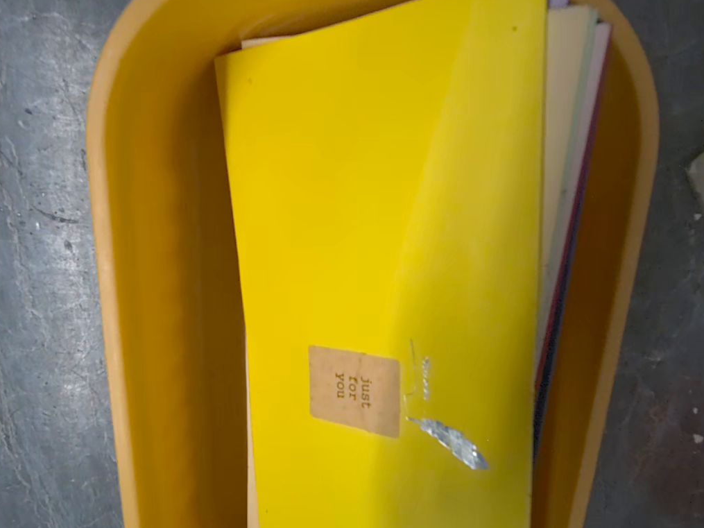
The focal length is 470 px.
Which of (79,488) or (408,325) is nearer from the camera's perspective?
(408,325)

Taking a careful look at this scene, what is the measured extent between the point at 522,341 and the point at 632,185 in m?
0.06

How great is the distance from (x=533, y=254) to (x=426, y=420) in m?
0.06

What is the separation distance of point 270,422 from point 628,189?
148 mm

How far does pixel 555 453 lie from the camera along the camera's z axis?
0.538ft

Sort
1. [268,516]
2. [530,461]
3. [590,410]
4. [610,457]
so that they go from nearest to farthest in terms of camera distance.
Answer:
1. [530,461]
2. [590,410]
3. [268,516]
4. [610,457]

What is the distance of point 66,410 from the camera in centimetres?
20.6

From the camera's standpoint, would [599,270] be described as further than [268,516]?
No

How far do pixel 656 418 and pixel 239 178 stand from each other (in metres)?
0.24

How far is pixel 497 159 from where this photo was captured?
0.13m

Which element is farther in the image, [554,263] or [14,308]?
[14,308]

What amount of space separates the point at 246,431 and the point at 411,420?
0.09 metres

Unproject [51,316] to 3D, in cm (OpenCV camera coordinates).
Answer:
(-13.1, 2.2, 19.8)

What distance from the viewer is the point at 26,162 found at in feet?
0.61

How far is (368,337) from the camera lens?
0.16 metres

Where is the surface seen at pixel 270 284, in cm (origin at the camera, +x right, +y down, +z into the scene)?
(-3.2, 0.8, 17.7)

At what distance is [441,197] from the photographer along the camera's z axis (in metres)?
0.14

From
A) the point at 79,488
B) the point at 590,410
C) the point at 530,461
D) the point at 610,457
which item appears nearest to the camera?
the point at 530,461

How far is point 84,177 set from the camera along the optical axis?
189mm

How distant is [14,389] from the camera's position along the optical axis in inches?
7.92

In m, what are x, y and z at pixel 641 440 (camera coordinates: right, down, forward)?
(0.152, 0.087, 0.244)

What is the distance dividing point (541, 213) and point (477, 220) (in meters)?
0.02

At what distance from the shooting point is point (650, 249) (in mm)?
224
